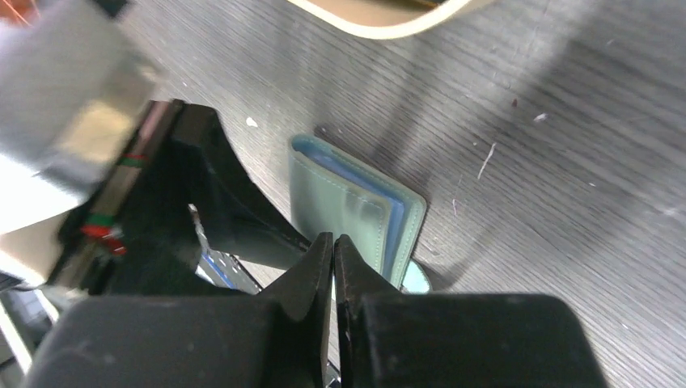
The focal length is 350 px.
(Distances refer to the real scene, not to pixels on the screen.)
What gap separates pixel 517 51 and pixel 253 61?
14.0 cm

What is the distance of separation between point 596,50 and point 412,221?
0.09m

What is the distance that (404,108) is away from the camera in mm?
143

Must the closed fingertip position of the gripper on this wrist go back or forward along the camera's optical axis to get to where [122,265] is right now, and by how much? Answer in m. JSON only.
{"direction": "back", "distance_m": 0.043}

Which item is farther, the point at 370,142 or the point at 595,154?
the point at 370,142

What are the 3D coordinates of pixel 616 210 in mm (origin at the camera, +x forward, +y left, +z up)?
(107, -86, -4)

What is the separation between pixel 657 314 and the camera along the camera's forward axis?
113mm

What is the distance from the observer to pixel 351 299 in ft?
0.26

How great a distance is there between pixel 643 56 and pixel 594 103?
15 millimetres

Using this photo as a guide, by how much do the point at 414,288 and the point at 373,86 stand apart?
0.11m

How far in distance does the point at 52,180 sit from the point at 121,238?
0.04m

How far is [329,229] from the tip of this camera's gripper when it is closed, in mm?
36

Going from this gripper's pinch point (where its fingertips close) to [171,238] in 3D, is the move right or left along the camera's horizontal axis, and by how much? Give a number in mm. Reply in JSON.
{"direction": "left", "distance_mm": 67}

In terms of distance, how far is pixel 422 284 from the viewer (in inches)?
7.27

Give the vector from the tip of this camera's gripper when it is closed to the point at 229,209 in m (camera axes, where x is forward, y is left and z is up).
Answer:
(0.012, 0.047, 0.013)

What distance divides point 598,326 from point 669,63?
0.307ft

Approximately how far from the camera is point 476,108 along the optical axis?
0.12 meters

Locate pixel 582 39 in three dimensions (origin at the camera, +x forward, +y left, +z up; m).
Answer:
(0.094, -0.066, 0.043)

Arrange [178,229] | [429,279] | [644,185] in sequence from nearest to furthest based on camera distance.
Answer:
1. [644,185]
2. [178,229]
3. [429,279]

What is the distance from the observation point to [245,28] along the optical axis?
0.19m

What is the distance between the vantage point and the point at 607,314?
0.408ft

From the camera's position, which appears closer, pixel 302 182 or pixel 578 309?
pixel 578 309

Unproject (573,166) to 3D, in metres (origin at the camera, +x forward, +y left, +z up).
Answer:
(0.110, -0.074, 0.010)

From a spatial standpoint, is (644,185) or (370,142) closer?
(644,185)

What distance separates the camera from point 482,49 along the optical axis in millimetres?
112

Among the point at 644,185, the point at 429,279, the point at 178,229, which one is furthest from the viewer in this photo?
the point at 429,279

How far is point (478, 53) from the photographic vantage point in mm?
114
